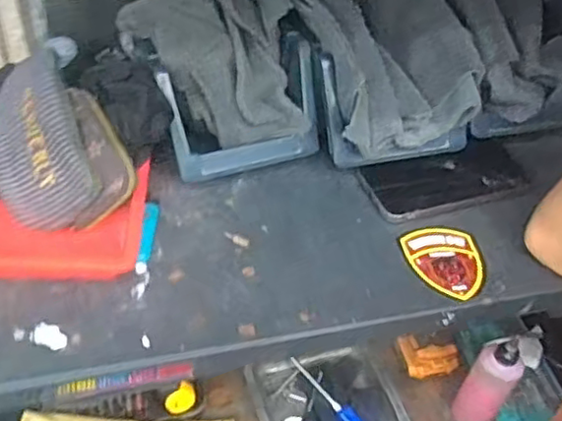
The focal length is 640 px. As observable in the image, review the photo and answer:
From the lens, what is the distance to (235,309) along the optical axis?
0.502 m

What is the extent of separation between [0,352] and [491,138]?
487 millimetres

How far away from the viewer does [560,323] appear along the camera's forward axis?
937 millimetres

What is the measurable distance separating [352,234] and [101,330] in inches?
9.14

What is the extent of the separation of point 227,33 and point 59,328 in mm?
300

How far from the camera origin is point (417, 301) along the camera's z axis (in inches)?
20.79

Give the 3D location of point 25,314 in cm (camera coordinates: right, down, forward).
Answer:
(-19.6, 8.0, 48.1)

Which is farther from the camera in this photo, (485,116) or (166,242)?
(485,116)

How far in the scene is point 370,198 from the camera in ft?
1.976

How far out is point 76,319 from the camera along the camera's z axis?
0.483m

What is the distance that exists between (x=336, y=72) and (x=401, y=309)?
8.54 inches

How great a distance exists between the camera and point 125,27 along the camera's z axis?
565 mm

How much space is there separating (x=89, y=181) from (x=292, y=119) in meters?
0.199

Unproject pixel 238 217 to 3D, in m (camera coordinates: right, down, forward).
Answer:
(-0.039, 0.007, 0.578)

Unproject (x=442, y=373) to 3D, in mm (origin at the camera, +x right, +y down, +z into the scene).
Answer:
(224, 226, 894)

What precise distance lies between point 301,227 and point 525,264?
196 millimetres

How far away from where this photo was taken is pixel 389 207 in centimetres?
59.5

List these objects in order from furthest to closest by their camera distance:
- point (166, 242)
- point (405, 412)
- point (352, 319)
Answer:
point (405, 412), point (166, 242), point (352, 319)

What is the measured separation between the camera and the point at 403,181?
24.27 inches

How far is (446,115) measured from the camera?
592 mm

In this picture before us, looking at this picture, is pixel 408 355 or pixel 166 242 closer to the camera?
pixel 166 242

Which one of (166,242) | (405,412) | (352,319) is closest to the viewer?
(352,319)

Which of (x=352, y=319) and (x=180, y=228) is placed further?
(x=180, y=228)
